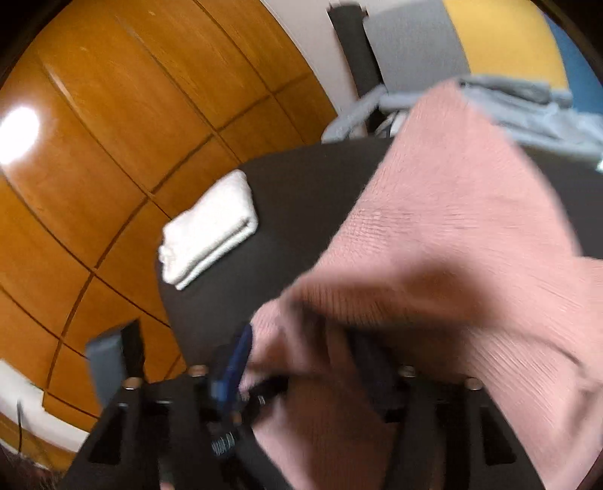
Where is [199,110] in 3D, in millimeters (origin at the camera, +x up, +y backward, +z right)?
(653, -760, -433)

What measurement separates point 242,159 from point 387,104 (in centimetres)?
67.1

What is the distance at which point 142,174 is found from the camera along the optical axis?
0.696m

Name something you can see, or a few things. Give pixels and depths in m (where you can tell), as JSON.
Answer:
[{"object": "sweater", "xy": [452, 245]}, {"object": "folded white towel", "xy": [207, 230], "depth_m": 0.401}]

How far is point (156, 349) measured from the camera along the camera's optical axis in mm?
916

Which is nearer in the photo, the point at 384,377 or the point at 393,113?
the point at 384,377

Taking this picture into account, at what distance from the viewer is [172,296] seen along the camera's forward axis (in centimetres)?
43.7

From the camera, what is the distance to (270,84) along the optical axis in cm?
93.0

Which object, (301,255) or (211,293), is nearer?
(301,255)

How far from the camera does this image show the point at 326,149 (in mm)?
487

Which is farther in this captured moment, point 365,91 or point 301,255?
point 365,91

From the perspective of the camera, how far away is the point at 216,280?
37.3cm

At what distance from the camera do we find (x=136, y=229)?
0.747 m

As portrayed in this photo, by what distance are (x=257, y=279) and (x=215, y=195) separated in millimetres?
247

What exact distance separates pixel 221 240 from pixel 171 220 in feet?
1.976

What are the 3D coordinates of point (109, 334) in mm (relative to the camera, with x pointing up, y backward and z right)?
(-60, -140, -162)

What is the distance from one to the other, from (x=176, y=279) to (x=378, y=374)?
0.433 metres

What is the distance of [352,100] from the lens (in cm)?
110.5
